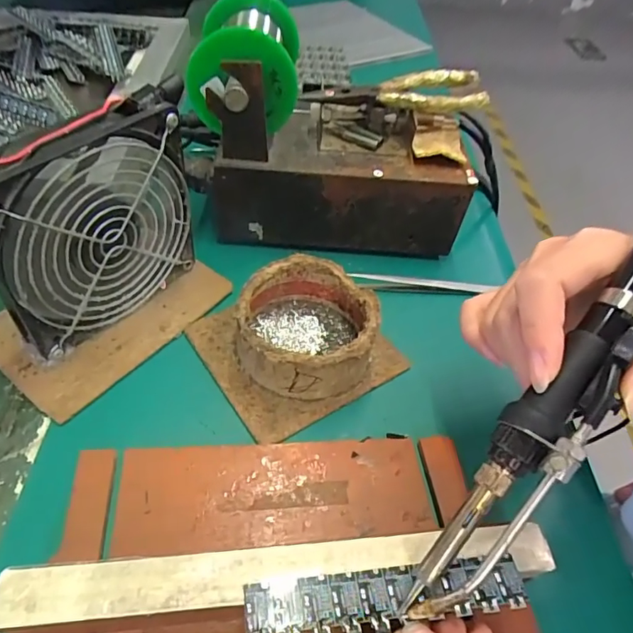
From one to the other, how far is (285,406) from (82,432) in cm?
11.4

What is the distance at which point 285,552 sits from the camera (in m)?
0.196

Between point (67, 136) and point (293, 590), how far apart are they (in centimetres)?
22.5

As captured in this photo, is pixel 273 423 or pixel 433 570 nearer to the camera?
pixel 433 570

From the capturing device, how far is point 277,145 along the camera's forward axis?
1.122 ft

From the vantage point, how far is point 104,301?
288 mm

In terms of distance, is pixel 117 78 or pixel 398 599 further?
pixel 117 78

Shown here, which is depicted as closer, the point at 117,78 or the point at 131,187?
the point at 131,187

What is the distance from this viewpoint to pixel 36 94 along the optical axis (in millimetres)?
498

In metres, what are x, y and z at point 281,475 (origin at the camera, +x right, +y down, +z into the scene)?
(-0.019, 0.083, 0.251)

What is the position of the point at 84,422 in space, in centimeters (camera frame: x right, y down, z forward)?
(-13.0, 5.9, 26.1)

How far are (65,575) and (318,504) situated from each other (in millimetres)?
116

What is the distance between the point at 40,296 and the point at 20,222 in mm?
46

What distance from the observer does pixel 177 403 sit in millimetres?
279

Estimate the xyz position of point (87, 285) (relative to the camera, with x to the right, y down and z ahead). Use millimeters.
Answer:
(-132, -17, 270)

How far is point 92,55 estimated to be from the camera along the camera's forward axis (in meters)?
0.521

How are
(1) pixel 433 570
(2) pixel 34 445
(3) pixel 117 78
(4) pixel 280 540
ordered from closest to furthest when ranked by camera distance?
(1) pixel 433 570, (4) pixel 280 540, (2) pixel 34 445, (3) pixel 117 78

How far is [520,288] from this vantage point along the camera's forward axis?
8.03 inches

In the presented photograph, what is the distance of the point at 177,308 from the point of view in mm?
321

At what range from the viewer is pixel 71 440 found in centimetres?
25.3

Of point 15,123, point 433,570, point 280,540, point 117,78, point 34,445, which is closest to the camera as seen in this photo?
point 433,570

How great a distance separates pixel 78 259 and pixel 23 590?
6.26 inches

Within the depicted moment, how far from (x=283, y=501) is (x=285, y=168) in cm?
21.1
